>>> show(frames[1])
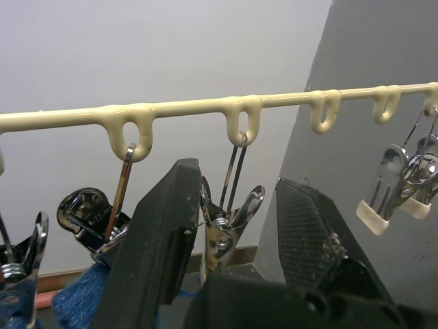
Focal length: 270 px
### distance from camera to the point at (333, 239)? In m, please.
0.067

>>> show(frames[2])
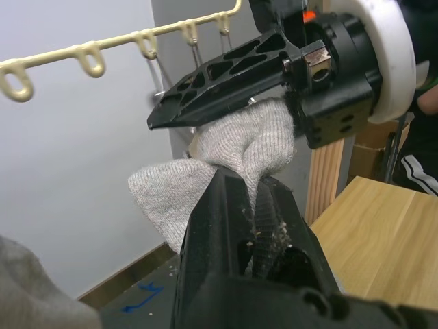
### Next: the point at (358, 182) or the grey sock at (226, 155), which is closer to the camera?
grey sock at (226, 155)

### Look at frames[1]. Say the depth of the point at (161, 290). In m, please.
0.055

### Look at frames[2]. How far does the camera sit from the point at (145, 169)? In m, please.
0.108

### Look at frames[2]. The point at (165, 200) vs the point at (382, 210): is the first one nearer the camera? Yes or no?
Yes

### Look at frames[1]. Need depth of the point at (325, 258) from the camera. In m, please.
0.067

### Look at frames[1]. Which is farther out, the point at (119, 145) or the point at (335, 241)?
point at (119, 145)

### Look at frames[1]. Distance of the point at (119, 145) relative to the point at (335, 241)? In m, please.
0.093

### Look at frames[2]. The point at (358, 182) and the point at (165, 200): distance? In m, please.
0.451

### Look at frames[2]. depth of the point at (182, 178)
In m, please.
0.105

